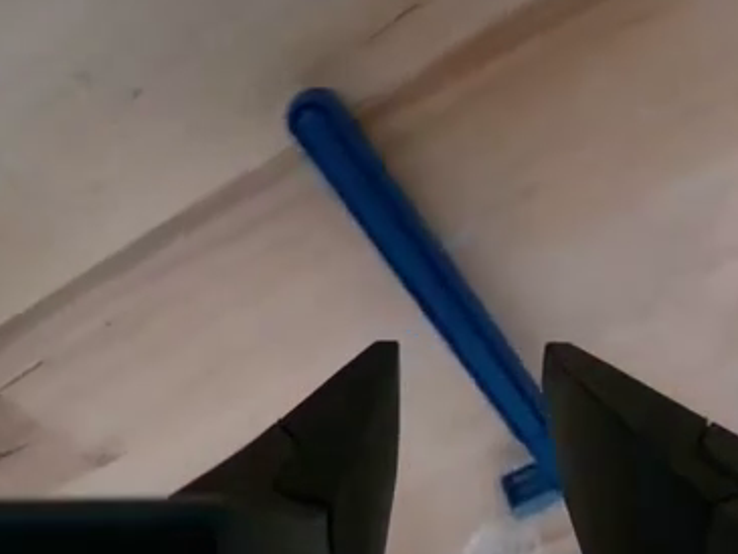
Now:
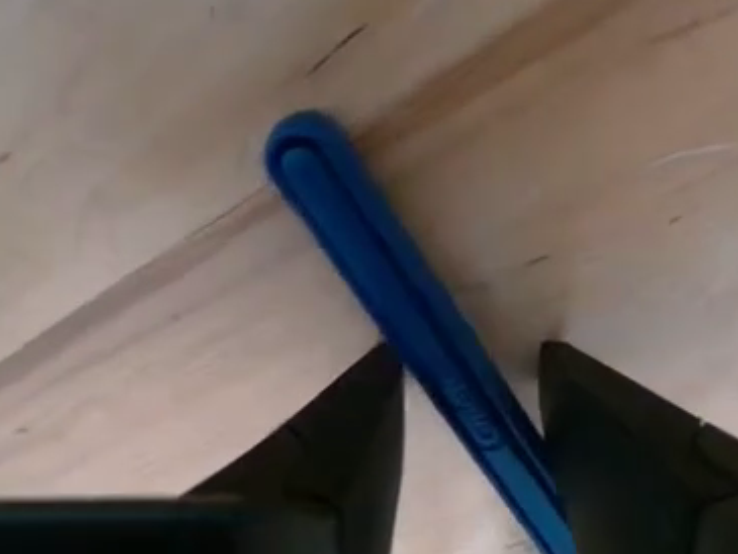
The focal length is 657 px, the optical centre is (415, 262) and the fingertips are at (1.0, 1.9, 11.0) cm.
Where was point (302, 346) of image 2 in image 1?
[322, 267]
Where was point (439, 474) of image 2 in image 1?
[437, 388]
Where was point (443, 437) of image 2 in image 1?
[440, 354]
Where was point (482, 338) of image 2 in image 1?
[468, 276]
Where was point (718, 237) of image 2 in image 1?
[658, 182]
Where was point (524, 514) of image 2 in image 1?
[508, 409]
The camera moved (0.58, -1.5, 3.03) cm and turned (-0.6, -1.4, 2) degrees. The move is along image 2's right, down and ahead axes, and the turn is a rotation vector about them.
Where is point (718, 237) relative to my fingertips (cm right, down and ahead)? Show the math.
Same point in image 1: (658, 182)
Lens distortion: small
Without the rotation = (658, 182) rotated by (0.6, 1.4, -2) degrees = (674, 165)
Shift in y = 165 - 237 = -72 px
Pixels from centre = 165 - 262 = -97 px
Depth = (focal length · move down - pixels from centre · move ahead) / shift = (657 · (-1.5) - (-97) · 3.03) / (-72) = (-985.5 - (-293.91)) / (-72) = -691.59 / (-72) = 9.6 cm
Right of the camera = (x - centre x) · depth / focal length = (718 - 415) · 9.6 / 657 = 4.4 cm
Down from the camera = (y - centre y) · depth / focal length = (237 - 262) · 9.6 / 657 = -0.4 cm
From the fingertips = (right, down, depth) - fingertips = (4.4, -0.4, 9.6) - (1.0, 1.9, 11.0) = (3.4, -2.3, -1.4) cm
Would the fingertips close on that exact spot? no
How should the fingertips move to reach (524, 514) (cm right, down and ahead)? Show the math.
Same point in image 1: (508, 409)
Lens distortion: small
Without the rotation = (508, 409) rotated by (0.6, 1.4, -2) degrees = (529, 399)
Shift in y = 399 - 514 = -115 px
Pixels from centre = 399 - 262 = 137 px
Depth = (focal length · move down - pixels from centre · move ahead) / shift = (657 · (-1.5) - 137 · 3.03) / (-115) = (-985.5 - 415.11) / (-115) = -1400.61 / (-115) = 12.2 cm
Right of the camera = (x - centre x) · depth / focal length = (524 - 415) · 12.2 / 657 = 2.0 cm
Down from the camera = (y - centre y) · depth / focal length = (514 - 262) · 12.2 / 657 = 4.7 cm
From the fingertips = (right, down, depth) - fingertips = (2.0, 4.7, 12.2) - (1.0, 1.9, 11.0) = (1.0, 2.8, 1.2) cm
Would the fingertips close on that exact spot? no
